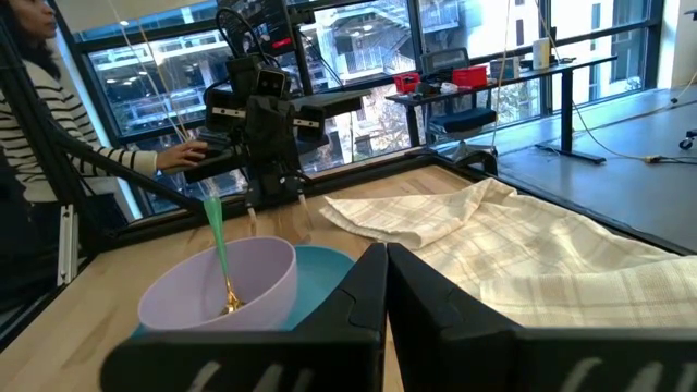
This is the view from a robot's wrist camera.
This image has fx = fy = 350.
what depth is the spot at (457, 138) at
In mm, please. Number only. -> 3287
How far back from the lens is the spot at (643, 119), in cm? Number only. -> 357.7
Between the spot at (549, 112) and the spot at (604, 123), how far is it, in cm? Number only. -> 54.8
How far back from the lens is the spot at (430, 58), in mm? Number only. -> 3488
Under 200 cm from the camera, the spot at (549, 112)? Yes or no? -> no
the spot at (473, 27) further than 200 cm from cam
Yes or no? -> yes
